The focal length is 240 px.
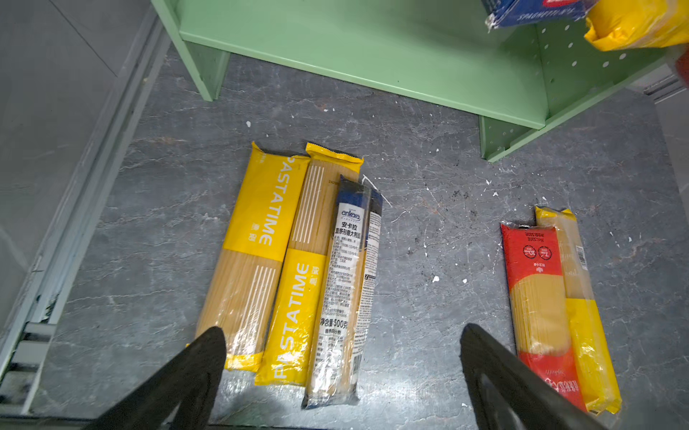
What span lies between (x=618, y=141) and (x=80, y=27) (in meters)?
1.030

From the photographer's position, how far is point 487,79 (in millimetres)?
337

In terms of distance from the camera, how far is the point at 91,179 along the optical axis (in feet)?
1.084

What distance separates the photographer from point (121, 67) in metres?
0.406

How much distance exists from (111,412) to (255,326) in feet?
0.862

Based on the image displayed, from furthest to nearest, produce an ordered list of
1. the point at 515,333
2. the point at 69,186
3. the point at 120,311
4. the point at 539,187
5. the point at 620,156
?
the point at 620,156 > the point at 539,187 > the point at 515,333 > the point at 69,186 > the point at 120,311

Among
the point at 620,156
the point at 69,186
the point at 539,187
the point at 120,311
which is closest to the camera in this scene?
the point at 120,311

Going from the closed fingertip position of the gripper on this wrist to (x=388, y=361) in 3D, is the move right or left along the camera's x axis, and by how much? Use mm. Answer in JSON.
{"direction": "right", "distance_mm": 63}

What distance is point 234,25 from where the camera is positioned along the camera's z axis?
28.0 cm

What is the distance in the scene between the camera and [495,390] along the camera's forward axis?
0.081 meters

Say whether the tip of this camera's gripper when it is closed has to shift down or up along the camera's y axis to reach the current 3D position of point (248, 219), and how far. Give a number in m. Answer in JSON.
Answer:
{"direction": "up", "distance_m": 0.033}

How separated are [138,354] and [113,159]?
0.247 m

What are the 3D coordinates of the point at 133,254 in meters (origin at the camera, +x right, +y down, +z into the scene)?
(-0.274, 0.060, 0.314)

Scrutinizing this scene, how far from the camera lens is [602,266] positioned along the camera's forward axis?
458mm

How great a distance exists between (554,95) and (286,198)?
0.404 meters

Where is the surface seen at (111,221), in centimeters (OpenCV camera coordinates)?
(-30.8, 1.9, 31.8)

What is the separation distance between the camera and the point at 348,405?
0.318 m

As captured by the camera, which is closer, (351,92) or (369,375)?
(369,375)

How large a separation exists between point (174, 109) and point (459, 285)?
51.8 cm

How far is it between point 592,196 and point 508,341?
354 millimetres

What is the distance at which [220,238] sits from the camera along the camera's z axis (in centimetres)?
33.9

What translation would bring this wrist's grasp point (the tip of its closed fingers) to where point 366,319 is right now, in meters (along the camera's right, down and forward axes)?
(0.031, 0.092, 0.228)

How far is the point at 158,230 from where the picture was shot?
326 mm

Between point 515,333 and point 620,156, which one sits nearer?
point 515,333

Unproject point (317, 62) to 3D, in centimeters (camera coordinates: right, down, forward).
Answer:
(-3.1, -16.1, 29.0)

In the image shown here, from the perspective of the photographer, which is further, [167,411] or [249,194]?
[249,194]

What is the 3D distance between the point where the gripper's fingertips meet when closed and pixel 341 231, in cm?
23.2
